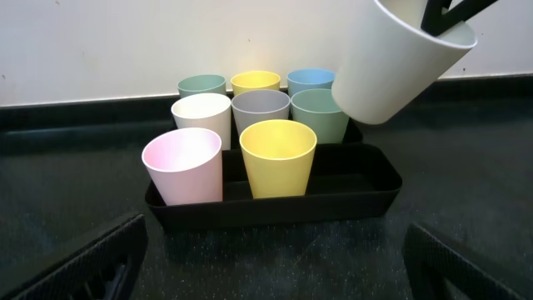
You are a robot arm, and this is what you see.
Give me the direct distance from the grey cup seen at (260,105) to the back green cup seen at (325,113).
Approx. 100 mm

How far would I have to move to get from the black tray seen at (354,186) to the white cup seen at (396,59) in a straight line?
Approx. 184 mm

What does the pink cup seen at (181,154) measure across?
Approx. 65 mm

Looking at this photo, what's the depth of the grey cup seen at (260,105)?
Approx. 376 mm

